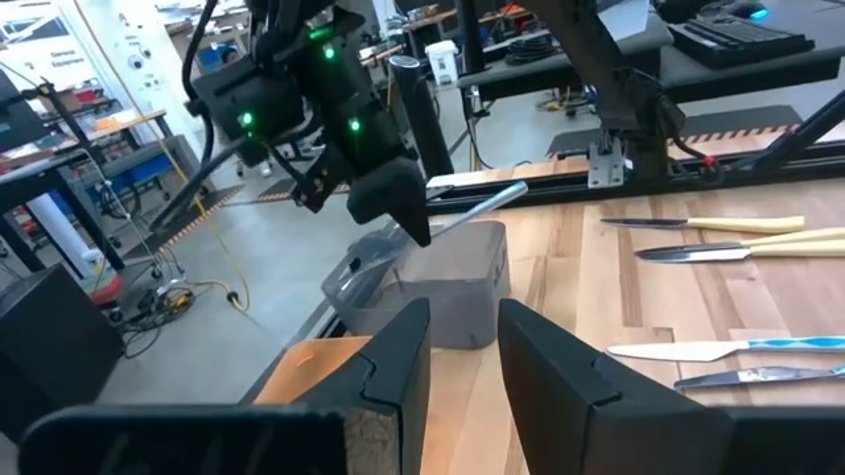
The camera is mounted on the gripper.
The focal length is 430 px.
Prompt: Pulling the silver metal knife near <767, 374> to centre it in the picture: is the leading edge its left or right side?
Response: Left

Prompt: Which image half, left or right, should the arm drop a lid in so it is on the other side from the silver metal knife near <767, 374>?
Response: Left

